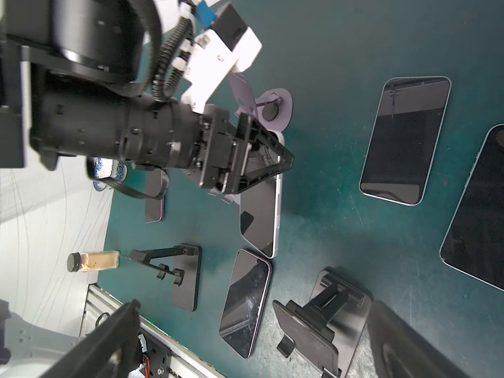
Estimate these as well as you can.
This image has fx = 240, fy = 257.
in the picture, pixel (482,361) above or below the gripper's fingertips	below
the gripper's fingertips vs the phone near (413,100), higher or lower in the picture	lower
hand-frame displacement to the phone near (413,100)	right 8 in, up 2 in and forward 10 in
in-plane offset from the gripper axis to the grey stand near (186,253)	left 5 in and down 9 in
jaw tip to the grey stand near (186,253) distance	16 in
